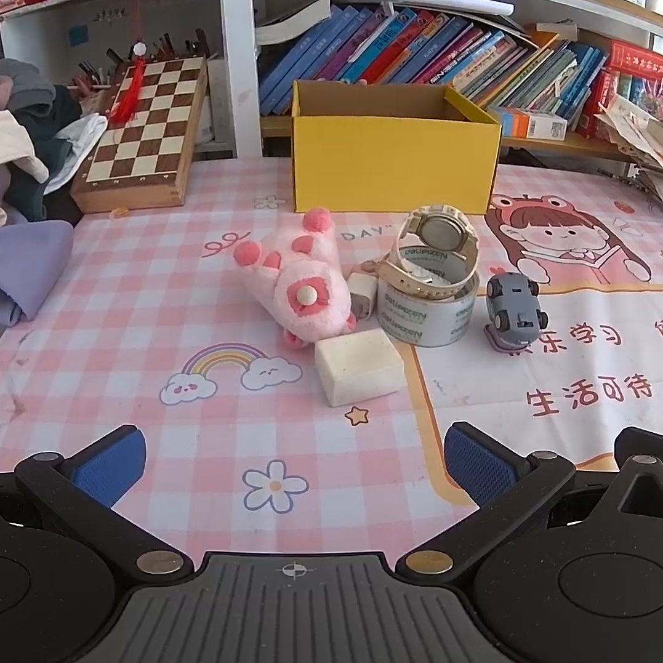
- If you cut the picture in two and binned the half with the pale wristwatch, which half, left or right, did you bin?
- right
- Compared with panning left, does panning the camera right carry more or less chance of the pale wristwatch blocking the middle of the view?
- more
- Looking from the camera, where would a wedge on the pink plush toy stop it from drifting sideways into the tape roll, right or left?
- right
- The arm nudges the pink plush toy directly toward the tape roll. In which image direction does the pink plush toy move, right or left?
- right
- In image coordinates where y increases downward, which object has the smaller y value: the pale wristwatch or the white block at pixel (359, 366)?
- the pale wristwatch
